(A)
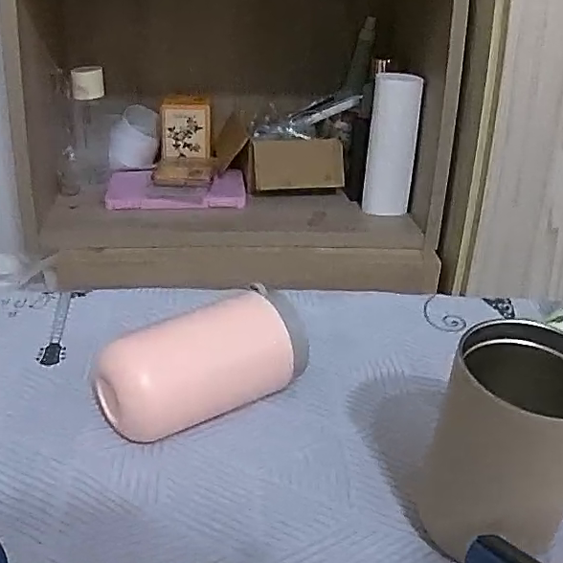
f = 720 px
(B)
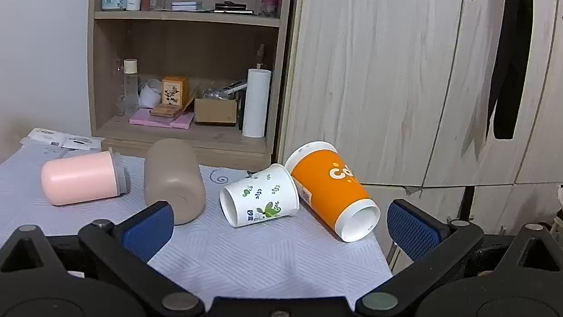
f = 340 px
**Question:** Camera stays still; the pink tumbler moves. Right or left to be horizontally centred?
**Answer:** Right.

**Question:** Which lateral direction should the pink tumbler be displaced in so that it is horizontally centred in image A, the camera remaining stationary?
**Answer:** Right.

